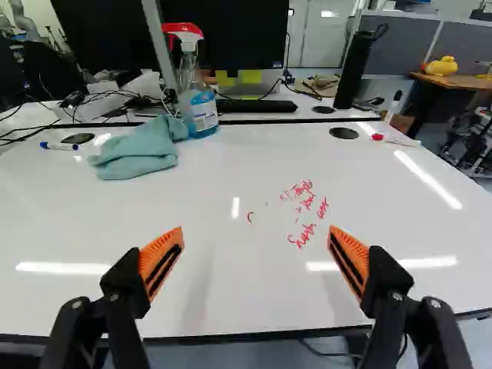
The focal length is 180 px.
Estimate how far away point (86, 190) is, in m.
0.353
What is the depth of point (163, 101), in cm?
64.4
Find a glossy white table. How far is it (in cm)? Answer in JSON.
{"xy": [207, 177], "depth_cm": 39.9}
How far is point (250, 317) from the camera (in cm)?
19.2
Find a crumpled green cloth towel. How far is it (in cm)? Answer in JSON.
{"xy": [138, 153], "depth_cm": 42.2}
